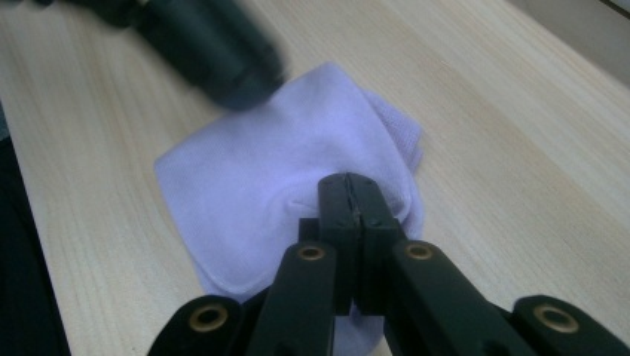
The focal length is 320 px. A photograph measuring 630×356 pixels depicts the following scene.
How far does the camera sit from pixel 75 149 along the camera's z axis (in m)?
0.152

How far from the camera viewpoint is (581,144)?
0.413 feet

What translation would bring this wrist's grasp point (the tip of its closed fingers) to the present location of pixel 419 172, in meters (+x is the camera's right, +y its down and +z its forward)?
(0.033, -0.009, 0.017)

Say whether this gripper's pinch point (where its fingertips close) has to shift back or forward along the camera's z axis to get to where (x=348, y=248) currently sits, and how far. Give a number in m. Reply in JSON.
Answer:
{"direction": "back", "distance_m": 0.039}

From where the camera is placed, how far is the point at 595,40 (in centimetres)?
14.1

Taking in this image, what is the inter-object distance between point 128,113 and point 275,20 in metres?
0.087

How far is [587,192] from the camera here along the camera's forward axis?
119 millimetres

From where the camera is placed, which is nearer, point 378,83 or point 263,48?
point 263,48

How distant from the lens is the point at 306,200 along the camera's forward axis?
0.322ft

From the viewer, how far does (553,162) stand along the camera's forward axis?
0.409 ft

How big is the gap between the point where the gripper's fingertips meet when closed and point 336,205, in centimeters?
3.1

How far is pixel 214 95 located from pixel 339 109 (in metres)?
0.041

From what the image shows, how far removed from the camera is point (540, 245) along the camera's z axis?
0.115m

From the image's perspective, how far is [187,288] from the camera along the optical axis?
0.123 m

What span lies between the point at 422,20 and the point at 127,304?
0.590 ft

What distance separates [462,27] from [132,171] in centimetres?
16.6

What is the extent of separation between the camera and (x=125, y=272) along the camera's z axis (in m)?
0.128

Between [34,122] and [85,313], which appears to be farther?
[34,122]

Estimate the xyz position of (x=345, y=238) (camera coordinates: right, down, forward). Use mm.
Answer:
(7, 14, 73)

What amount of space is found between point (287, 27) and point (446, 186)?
0.110 meters

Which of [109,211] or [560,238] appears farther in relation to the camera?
[109,211]

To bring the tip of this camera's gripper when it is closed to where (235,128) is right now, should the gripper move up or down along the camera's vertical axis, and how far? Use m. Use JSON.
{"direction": "up", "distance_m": 0.024}

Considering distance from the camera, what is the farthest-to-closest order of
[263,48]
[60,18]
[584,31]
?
[60,18] → [584,31] → [263,48]

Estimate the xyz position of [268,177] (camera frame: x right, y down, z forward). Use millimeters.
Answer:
(-15, 0, 104)

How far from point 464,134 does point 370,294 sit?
0.089 metres

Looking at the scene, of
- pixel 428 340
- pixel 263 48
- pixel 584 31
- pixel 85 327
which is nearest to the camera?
pixel 428 340

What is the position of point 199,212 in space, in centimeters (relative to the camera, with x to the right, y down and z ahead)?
(-3.6, 1.1, 10.2)
